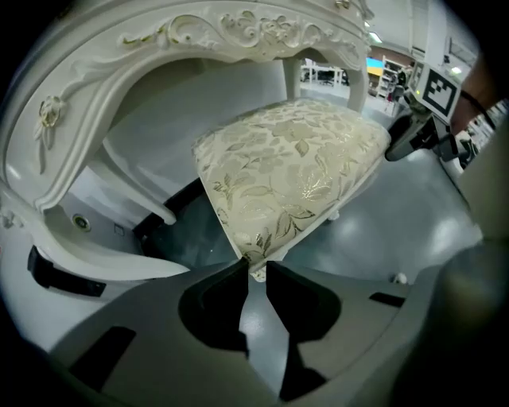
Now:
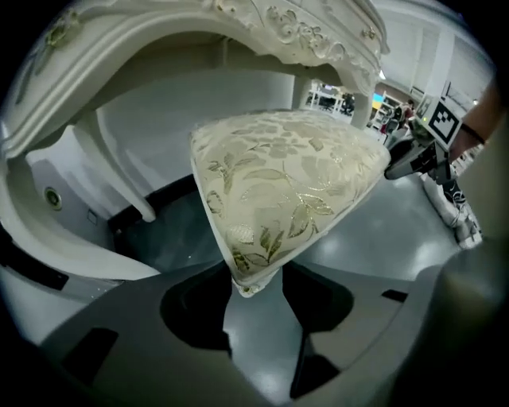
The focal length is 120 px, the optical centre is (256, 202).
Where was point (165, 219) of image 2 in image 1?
[185, 220]
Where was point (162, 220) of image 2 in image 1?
[182, 221]
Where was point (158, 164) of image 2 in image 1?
[170, 172]
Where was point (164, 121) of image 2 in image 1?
[166, 132]
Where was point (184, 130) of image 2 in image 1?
[187, 137]
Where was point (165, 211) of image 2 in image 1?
[183, 212]
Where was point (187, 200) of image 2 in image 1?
[202, 199]
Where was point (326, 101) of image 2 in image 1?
[325, 74]
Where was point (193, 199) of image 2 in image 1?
[208, 198]
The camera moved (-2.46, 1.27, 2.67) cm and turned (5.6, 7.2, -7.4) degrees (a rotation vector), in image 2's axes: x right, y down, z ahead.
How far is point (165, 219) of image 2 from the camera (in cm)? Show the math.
Match in image 1: (185, 220)
Lens distortion: too large to triangulate
Depth ≈ 50.7 cm
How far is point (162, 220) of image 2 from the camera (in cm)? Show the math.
Match in image 1: (182, 221)
Lens distortion: too large to triangulate
Depth ≈ 50.4 cm
